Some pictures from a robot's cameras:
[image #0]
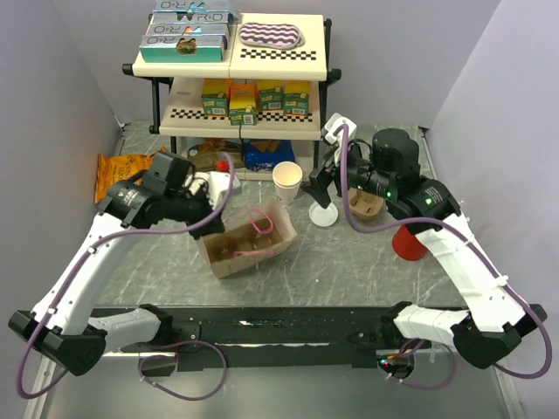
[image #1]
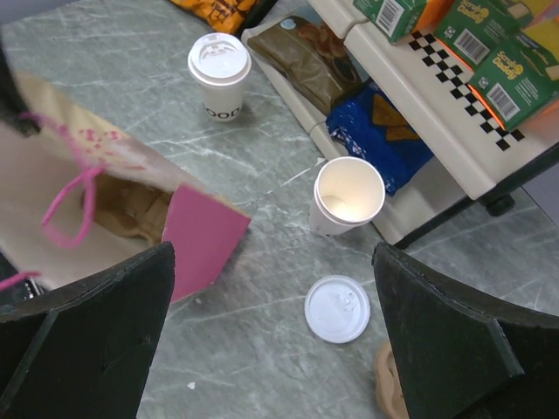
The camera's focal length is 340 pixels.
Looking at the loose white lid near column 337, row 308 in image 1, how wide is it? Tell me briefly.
Around 4 inches, I'd say.

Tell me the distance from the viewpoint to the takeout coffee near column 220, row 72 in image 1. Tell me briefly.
About 19 inches.

